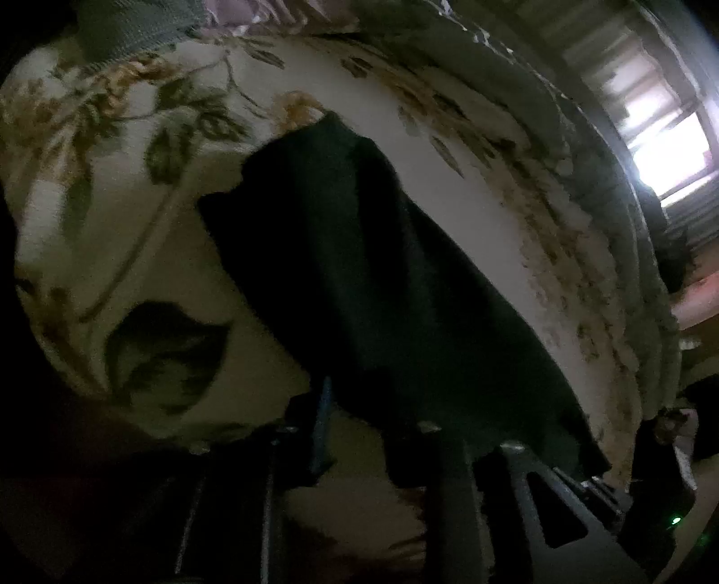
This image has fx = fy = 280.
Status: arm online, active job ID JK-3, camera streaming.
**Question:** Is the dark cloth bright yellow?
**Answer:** No, the cloth is black or very dark.

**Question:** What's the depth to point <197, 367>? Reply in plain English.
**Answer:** The depth of point <197, 367> is 0.130 m.

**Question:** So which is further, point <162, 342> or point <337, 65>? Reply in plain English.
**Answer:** Between point <162, 342> and point <337, 65>, the object deeper in the scene is point <337, 65>.

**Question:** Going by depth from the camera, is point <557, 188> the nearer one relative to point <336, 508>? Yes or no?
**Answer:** No

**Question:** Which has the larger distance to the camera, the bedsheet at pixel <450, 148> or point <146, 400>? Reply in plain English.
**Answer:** Comparing how far the bedsheet at pixel <450, 148> and point <146, 400> are from the camera, the farther is the bedsheet at pixel <450, 148>.

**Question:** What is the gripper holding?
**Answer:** Nothing clearly visible

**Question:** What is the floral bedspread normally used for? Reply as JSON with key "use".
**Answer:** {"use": "covering a bed"}

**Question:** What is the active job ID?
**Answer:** JK-3

